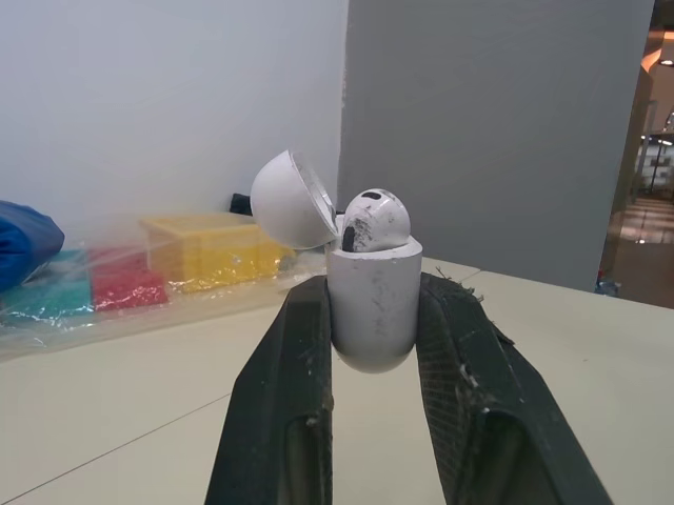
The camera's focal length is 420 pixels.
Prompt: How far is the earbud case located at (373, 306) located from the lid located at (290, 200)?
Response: 2.6 centimeters

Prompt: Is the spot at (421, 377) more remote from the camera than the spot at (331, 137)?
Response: nope

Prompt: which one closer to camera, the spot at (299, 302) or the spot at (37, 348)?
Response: the spot at (299, 302)

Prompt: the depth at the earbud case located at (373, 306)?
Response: 8.1 centimeters

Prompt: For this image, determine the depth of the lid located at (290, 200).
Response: 8.0 centimeters

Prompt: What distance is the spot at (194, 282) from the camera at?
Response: 45.8 centimeters

